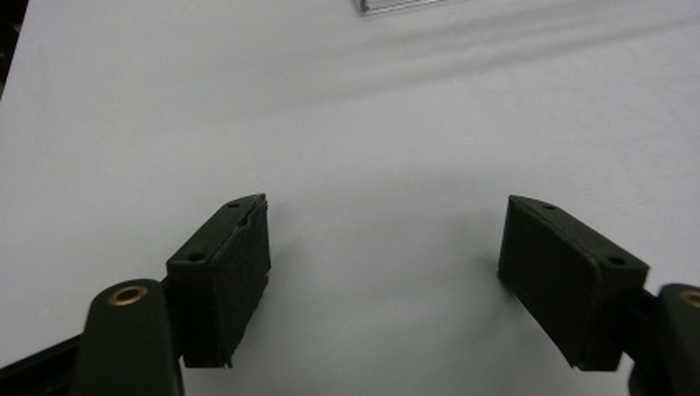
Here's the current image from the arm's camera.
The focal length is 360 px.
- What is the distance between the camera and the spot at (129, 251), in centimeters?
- ~14.0 cm.
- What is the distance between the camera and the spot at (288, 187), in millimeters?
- ~150 mm.
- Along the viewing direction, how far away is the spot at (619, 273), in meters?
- ~0.065 m.
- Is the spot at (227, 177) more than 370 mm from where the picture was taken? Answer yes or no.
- No.
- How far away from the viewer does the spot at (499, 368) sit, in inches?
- ~4.6 in.
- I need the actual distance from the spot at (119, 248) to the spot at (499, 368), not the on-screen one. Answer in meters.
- ~0.147 m.
